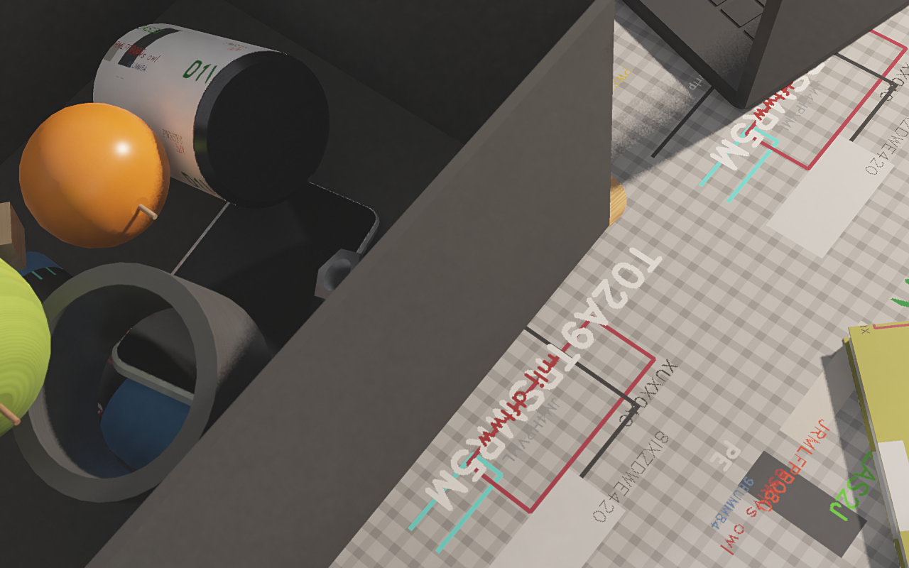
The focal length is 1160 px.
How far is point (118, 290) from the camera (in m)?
0.467
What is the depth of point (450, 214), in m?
0.423
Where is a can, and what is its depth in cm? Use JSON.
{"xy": [221, 110], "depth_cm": 51.6}
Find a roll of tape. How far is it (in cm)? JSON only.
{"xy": [84, 355], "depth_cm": 49.3}
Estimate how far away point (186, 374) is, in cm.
50.4
